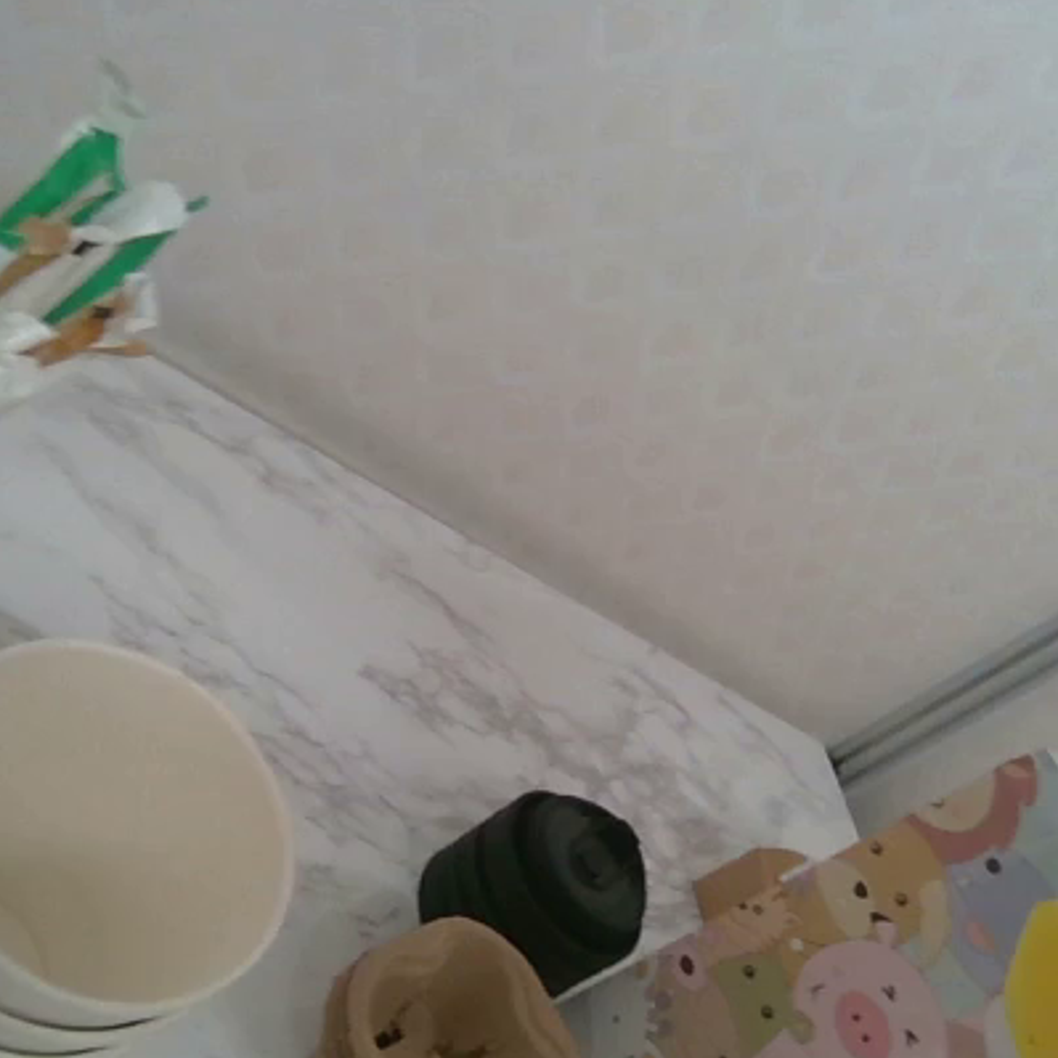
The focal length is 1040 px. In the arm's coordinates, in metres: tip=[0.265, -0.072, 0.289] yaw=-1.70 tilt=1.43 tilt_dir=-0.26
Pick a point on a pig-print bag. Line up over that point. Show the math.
Pig-print bag: pixel (857, 1051)
Where the gripper would land: left of the image
Offset right in the image ≈ 0.306 m
Offset up in the image ≈ 0.144 m
Image right, in the arm's axes = (cos(yaw), sin(yaw)) = (cos(-1.70), sin(-1.70)) = (-0.129, -0.992)
Image up, in the arm's axes = (-sin(yaw), cos(yaw)) = (0.992, -0.129)
Move = offset right × image right + offset up × image up = 0.306 × (-0.129, -0.992) + 0.144 × (0.992, -0.129) = (0.103, -0.322) m
New position = tip + move = (0.265, -0.072) + (0.103, -0.322) = (0.368, -0.394) m
Length of the move = √(0.103² + (-0.322)²) = 0.338 m
Lined up before the move (within 0.02 m)? 0.338 ≥ 0.02, so no
